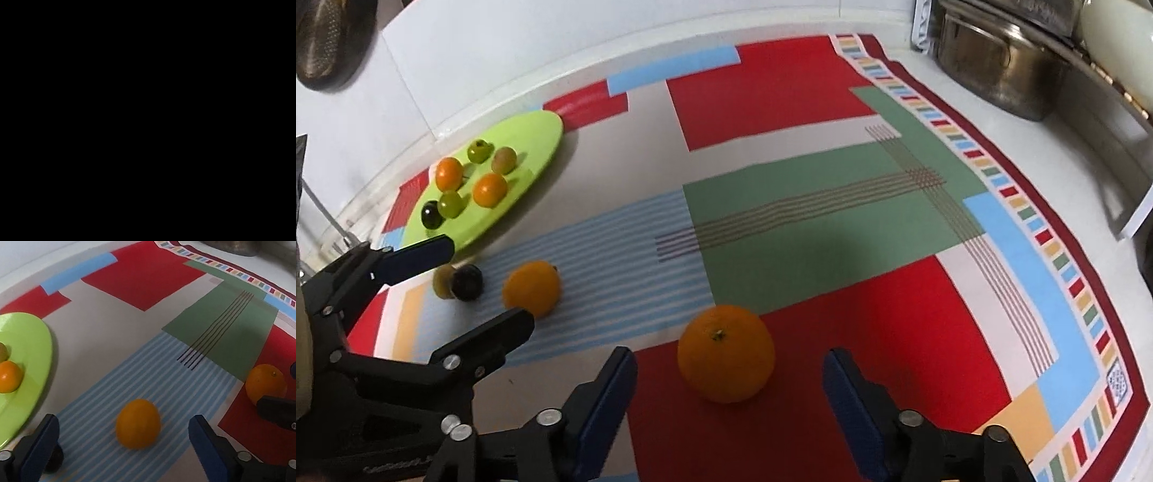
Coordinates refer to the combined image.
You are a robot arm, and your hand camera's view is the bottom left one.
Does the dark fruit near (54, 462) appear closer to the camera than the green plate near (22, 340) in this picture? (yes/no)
yes
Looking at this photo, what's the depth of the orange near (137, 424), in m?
0.122
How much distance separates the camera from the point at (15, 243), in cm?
20.9
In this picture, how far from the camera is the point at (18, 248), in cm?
21.8
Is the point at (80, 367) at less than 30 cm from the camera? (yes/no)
yes
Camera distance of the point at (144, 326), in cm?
22.2
